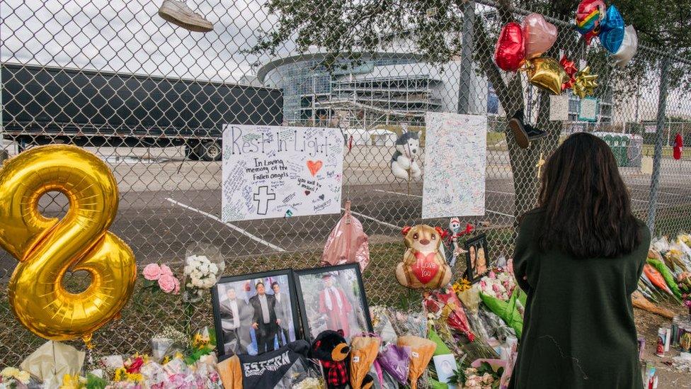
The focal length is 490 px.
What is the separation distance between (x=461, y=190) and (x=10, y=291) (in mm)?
2620

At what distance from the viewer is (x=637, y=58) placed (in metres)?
5.61

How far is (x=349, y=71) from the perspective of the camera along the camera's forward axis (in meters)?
3.61

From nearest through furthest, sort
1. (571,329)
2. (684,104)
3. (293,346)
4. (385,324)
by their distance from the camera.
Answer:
(571,329), (293,346), (385,324), (684,104)

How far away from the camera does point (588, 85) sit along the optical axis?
392cm

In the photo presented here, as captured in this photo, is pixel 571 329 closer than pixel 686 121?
Yes

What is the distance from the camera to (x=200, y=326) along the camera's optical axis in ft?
12.0

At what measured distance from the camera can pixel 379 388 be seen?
7.83 feet

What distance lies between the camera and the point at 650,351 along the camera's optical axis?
376 cm

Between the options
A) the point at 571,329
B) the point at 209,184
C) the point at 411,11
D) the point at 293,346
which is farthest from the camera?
the point at 209,184

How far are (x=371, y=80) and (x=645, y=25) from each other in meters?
4.49

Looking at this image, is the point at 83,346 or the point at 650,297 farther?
the point at 650,297

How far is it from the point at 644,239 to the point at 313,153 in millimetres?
1593

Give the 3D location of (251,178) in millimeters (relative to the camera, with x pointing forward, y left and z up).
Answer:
(2496, 478, 79)

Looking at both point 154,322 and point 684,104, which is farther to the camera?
point 684,104

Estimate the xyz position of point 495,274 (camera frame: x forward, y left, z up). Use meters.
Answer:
(3.72, -1.14, -0.61)

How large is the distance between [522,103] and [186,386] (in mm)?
3518

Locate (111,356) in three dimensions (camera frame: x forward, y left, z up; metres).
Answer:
(2.30, 1.10, -0.76)

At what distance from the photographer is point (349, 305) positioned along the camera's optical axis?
2719 mm

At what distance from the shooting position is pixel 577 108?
4.34 m

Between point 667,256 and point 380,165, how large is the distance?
3.26 meters

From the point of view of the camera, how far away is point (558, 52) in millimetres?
4723

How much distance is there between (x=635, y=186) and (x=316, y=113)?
10.4 m
